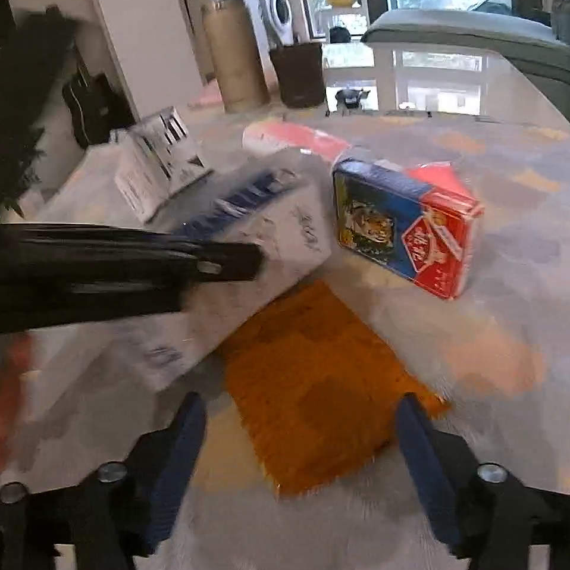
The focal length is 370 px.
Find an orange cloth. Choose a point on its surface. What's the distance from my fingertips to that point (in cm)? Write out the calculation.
Where the fingertips would meet: at (308, 412), depth ≈ 12.9 cm
Orange cloth: at (316, 395), depth ≈ 16.8 cm
Forward = object depth - fingertip depth = 16.8 - 12.9 = 3.9 cm
Right of the fingertips ≈ 0.4 cm
Down from the fingertips ≈ 0.3 cm
Total distance = √(forward² + right² + down²) = √(3.9² + 0.4² + 0.3²) = 3.9 cm
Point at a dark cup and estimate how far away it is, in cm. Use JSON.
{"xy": [298, 74], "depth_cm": 43.1}
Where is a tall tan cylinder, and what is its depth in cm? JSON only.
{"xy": [236, 56], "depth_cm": 41.1}
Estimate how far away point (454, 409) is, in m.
0.160
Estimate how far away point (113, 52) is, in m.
1.485
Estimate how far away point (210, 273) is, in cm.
15.1
